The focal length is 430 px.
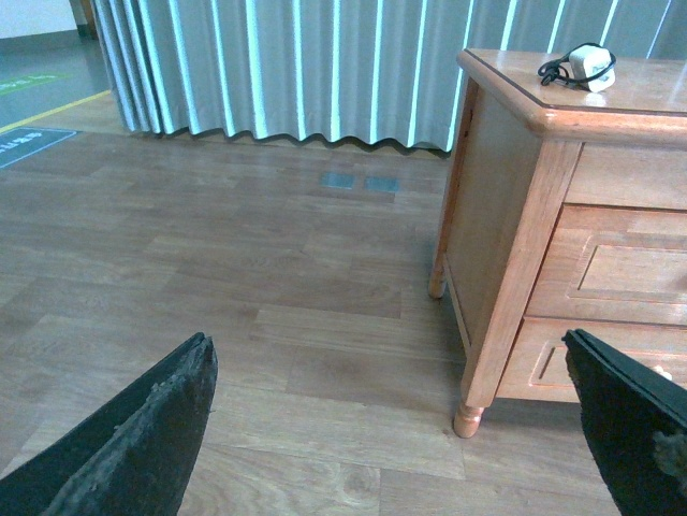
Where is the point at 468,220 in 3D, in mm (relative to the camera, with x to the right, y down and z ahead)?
(206, -72, 704)

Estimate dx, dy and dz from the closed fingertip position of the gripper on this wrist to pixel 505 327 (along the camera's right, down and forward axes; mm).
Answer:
(190, 59, 426)

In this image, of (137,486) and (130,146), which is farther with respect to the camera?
(130,146)

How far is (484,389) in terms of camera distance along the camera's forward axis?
60.1 centimetres

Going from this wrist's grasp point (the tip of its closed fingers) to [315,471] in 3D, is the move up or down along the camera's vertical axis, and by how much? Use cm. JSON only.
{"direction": "down", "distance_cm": 28.5}

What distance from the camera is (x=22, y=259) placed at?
3.522 feet

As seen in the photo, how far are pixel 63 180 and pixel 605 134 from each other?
1670mm

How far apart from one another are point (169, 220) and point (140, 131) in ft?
3.144

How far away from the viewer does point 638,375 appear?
0.079m

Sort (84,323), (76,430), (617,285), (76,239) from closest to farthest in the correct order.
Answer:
(76,430) < (617,285) < (84,323) < (76,239)

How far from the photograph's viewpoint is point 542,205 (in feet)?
1.415

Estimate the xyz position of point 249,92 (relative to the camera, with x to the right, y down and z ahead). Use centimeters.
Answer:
(-39.6, -72.2, 179.6)

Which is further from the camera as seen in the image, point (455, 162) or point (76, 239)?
point (76, 239)

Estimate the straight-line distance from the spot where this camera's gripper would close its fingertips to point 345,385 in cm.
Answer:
69.2

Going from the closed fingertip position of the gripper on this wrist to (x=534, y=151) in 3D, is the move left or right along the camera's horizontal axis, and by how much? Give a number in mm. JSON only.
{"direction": "right", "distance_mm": 174}

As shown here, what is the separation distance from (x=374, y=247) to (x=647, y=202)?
0.786 meters

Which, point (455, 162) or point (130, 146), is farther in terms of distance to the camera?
point (130, 146)

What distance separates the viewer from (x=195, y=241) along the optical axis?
1.174 metres

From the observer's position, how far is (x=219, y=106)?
1.847 metres

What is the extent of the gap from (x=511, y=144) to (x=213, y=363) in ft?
1.574

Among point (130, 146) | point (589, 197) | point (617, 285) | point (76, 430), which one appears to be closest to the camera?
point (76, 430)

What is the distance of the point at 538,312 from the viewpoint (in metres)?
0.513

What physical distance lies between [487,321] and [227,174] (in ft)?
4.228

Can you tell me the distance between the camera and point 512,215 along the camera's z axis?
46.3cm

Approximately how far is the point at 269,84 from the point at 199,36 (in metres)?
0.323

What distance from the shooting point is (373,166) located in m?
1.731

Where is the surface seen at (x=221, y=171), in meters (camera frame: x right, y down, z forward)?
(-0.463, -0.354, 1.624)
